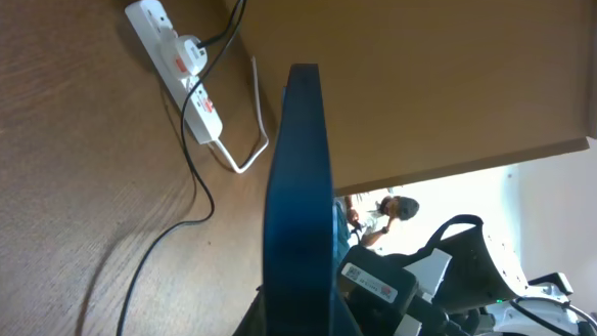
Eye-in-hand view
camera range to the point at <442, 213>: 2.694 m.
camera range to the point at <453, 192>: 2.624 m.
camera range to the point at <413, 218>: 2.675 m.
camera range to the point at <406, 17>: 0.750 m.
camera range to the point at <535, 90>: 0.787 m.
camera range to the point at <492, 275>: 0.227 m.
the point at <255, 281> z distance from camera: 0.571 m.
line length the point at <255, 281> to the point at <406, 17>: 0.649 m.
